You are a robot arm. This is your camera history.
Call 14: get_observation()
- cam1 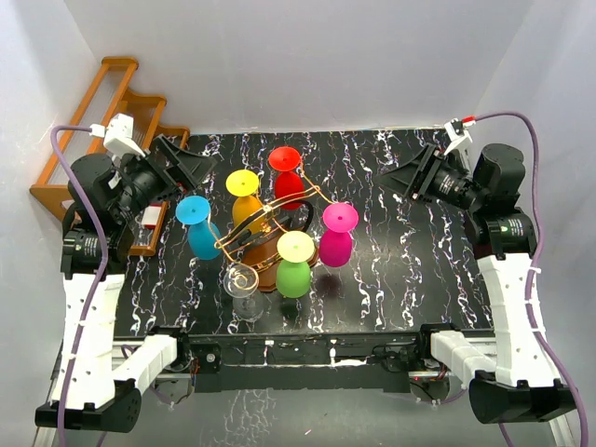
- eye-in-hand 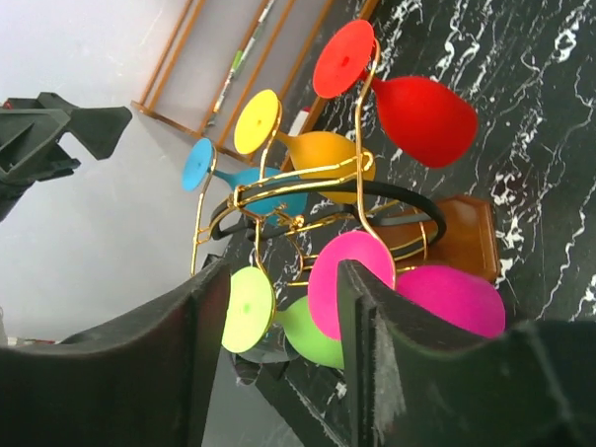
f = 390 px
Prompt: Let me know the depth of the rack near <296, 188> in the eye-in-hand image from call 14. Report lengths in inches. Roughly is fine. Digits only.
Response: 13

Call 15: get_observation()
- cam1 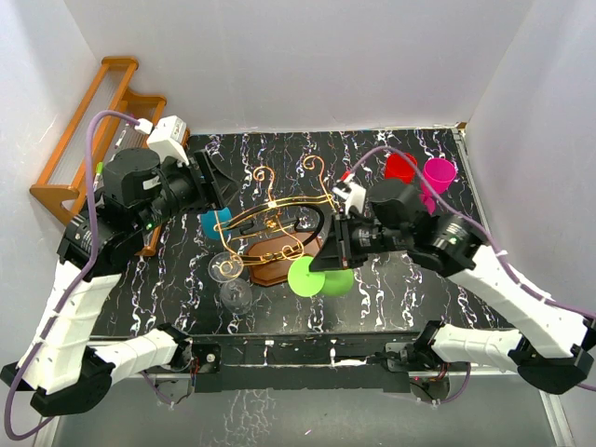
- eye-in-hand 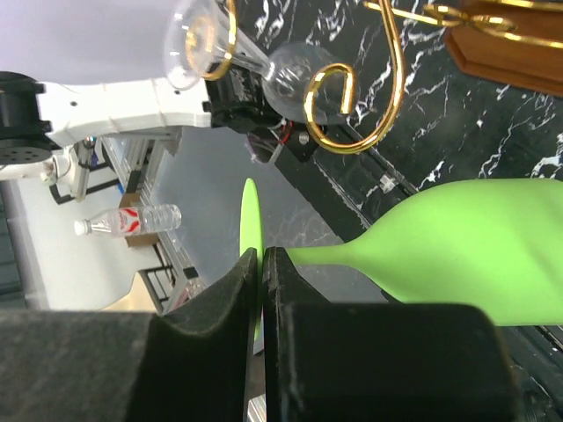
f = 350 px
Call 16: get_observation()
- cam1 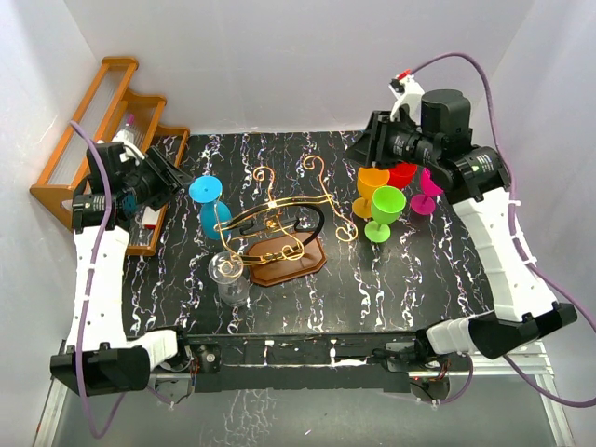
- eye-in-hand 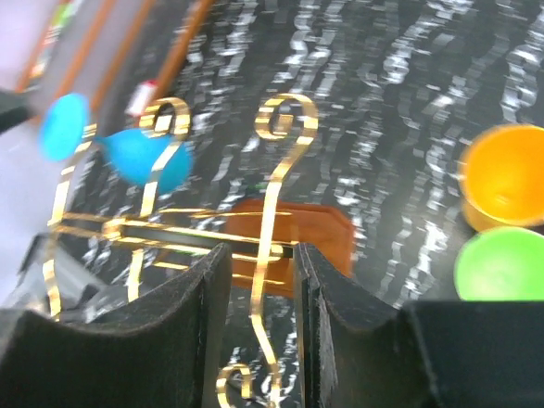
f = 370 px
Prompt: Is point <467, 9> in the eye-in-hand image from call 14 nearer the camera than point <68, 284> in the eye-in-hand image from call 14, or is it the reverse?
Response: point <467, 9> in the eye-in-hand image from call 14

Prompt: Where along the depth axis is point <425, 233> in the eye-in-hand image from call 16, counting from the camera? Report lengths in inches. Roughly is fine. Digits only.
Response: 18

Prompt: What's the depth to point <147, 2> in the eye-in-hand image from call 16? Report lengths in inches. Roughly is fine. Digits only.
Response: 31

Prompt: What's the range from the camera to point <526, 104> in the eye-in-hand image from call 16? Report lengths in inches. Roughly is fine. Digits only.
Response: 17

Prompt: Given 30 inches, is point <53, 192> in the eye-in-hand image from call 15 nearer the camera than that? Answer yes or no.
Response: No

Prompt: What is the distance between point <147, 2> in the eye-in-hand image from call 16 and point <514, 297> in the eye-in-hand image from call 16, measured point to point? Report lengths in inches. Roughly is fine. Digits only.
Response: 34

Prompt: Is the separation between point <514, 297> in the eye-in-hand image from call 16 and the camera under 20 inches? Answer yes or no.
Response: Yes

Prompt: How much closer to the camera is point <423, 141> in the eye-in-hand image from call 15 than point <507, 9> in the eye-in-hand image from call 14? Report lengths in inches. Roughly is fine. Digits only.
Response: 6

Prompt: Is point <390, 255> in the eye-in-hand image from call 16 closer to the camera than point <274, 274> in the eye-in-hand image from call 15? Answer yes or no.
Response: No

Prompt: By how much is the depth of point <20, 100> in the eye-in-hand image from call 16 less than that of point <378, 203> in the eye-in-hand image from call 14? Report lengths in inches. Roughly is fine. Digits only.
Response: 10

